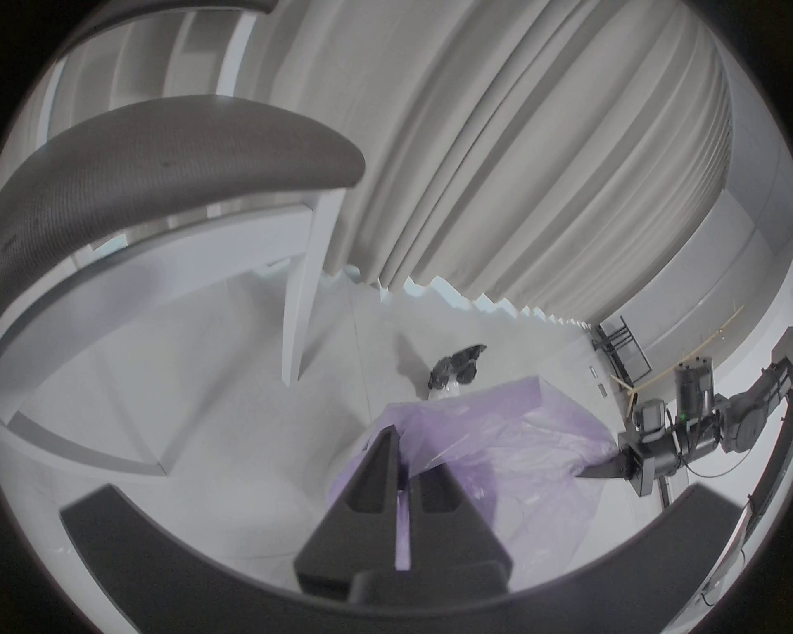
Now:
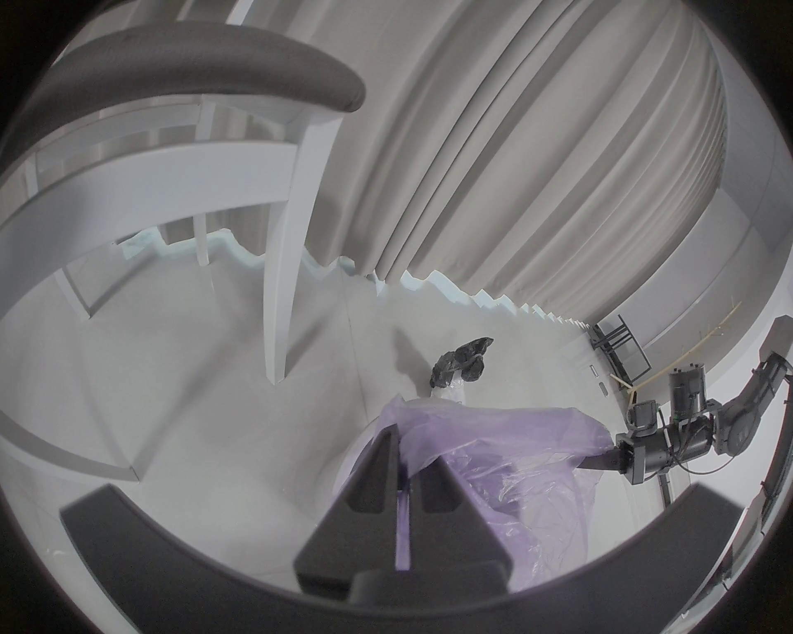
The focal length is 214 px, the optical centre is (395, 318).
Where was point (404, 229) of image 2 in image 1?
[407, 241]
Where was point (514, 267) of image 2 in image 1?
[514, 272]
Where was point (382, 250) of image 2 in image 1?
[386, 260]
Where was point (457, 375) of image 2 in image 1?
[453, 379]
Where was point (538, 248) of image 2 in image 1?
[538, 254]
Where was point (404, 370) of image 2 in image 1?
[405, 373]
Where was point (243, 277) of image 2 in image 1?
[256, 287]
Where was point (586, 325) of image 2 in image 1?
[588, 325]
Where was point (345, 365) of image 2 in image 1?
[351, 368]
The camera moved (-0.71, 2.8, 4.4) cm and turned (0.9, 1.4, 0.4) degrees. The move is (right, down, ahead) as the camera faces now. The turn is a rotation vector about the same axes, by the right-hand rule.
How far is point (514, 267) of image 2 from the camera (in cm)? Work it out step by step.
Match in image 1: (514, 272)
Lens distortion: too large to triangulate
Depth ≈ 84.8 cm
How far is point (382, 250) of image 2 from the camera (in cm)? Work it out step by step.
Match in image 1: (386, 260)
Lens distortion: small
Without the rotation = (386, 260) rotated by (-0.9, -1.4, -0.4) degrees = (380, 264)
Shift in y = 264 - 250 = 14 px
Pixels from centre = 264 - 318 = -54 px
Depth = (focal length * move down - pixels from centre * move ahead) / shift = (214 * 2.8 - (-54) * 4.4) / 14 = (599.2 - (-237.6)) / 14 = 836.8 / 14 = 59.8 cm
